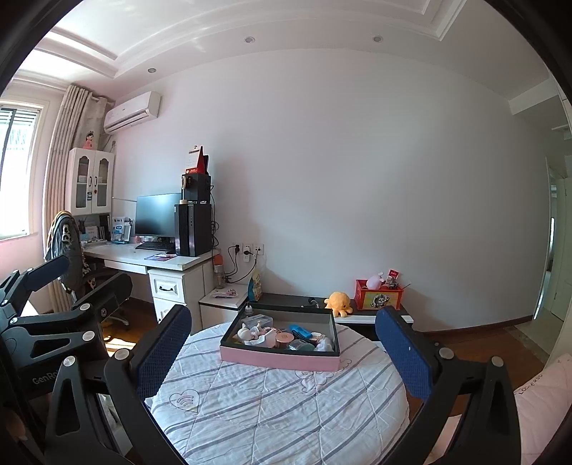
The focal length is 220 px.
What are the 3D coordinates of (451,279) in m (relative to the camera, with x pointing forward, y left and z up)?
(1.477, -1.469, -0.295)

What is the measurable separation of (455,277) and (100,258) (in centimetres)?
304.2

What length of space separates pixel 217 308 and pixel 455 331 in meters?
2.139

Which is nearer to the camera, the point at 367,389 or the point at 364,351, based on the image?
the point at 367,389

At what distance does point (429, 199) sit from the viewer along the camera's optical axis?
1445 millimetres

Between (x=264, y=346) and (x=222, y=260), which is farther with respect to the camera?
(x=222, y=260)

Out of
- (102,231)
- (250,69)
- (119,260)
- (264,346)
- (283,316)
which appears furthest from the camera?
(102,231)

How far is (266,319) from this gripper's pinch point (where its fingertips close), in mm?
531

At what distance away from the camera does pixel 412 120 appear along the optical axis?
1.378 meters

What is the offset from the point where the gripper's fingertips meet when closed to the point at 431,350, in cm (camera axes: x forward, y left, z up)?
(-6.0, -6.2, -0.8)

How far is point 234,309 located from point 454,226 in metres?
1.851

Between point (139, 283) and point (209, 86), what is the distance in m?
2.130

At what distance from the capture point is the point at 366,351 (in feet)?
1.667

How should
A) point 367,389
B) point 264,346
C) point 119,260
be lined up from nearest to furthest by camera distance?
point 367,389 < point 264,346 < point 119,260

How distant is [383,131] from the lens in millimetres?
1442

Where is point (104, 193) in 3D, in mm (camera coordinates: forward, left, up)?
(1827, 1983, 579)

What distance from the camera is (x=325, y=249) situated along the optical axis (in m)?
1.629

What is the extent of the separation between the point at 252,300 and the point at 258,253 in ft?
1.231

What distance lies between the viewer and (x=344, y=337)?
587mm

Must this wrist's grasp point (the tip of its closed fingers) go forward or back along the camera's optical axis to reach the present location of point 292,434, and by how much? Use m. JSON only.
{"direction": "forward", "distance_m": 0.140}

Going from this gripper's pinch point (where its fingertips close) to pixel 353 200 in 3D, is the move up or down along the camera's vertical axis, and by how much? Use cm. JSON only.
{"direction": "up", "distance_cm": 36.7}

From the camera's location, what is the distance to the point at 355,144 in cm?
149.3

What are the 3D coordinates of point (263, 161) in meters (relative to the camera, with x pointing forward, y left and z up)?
(1.621, 0.140, 0.647)

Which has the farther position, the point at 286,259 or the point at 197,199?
the point at 286,259

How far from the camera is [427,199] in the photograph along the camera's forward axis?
4.752 feet

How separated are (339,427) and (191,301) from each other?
1277 mm

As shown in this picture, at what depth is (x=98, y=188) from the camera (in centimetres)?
173.5
